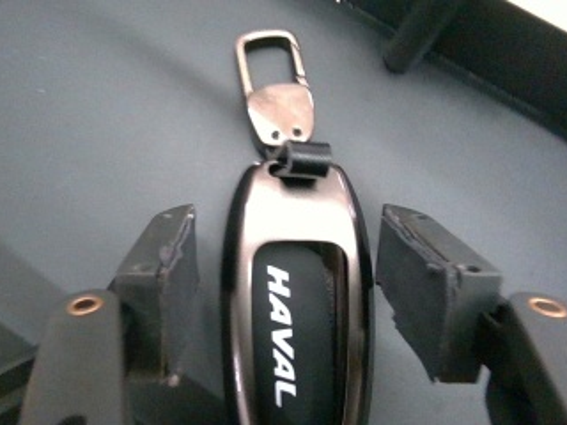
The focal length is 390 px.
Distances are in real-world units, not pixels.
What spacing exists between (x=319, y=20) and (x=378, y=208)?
0.070 meters

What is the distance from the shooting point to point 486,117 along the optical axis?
13.6 centimetres

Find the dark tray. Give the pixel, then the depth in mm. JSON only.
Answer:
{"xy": [13, 151], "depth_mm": 119}

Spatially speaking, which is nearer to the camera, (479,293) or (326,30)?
(479,293)

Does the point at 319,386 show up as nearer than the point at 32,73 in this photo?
Yes

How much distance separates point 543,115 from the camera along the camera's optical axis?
0.447 ft

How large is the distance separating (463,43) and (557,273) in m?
0.080

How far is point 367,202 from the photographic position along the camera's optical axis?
0.415 feet

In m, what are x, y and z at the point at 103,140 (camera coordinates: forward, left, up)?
(0.122, 0.059, 0.024)

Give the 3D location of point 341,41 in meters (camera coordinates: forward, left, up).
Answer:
(0.137, -0.020, 0.060)

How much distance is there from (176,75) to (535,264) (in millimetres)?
133

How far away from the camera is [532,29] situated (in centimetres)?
11.4

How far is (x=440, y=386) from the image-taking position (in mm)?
118

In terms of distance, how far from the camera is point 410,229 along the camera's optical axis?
0.283 ft

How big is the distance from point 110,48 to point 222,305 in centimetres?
9.8

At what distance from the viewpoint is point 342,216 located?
9.5cm

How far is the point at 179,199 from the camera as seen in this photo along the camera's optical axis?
12.1cm

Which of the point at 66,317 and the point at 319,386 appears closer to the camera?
the point at 66,317

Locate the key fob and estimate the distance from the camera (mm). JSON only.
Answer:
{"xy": [296, 300], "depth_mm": 89}
